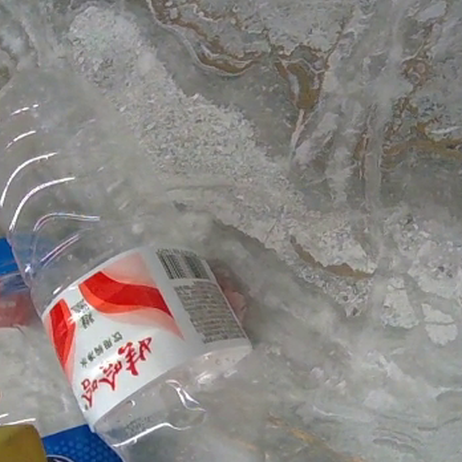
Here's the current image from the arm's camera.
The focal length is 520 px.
**Is the blue cap @ (0, 259)'s pixel x-coordinate less than half the image width?**
Yes

**If you cut the photo in half but wanted to keep the blue cap @ (0, 259), which half would you keep, right or left?**
Left

